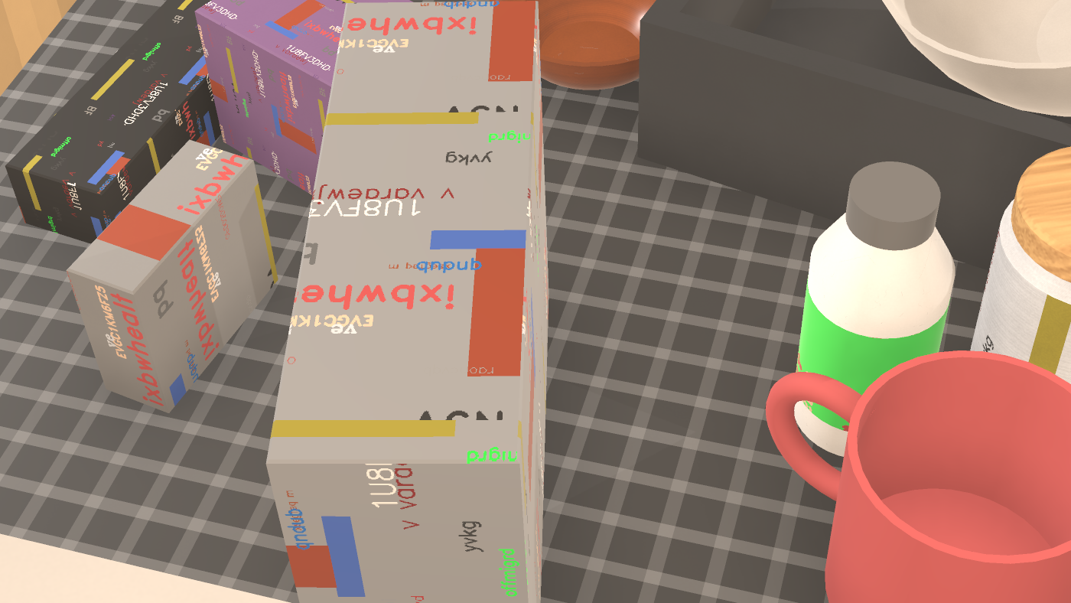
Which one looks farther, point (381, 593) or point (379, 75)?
point (379, 75)

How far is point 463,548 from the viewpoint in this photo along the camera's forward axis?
18.19 inches

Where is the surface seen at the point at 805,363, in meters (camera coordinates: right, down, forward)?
(0.099, 0.023, 0.603)

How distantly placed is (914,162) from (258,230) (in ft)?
0.869

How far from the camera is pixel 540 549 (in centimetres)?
57.7

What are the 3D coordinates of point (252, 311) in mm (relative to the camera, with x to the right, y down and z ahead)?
(-116, 4, 678)

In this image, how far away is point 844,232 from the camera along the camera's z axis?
563mm

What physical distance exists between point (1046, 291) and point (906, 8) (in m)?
0.209

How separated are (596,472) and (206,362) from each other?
16.3 centimetres

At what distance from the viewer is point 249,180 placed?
64.4 centimetres

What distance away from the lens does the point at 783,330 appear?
0.663m

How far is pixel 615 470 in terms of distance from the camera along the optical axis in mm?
616

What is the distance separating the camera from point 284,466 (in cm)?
43.7

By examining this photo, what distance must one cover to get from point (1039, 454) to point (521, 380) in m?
0.211

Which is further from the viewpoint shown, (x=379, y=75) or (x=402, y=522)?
(x=379, y=75)

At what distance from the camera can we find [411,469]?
437 millimetres

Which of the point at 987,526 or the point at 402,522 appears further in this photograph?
the point at 987,526
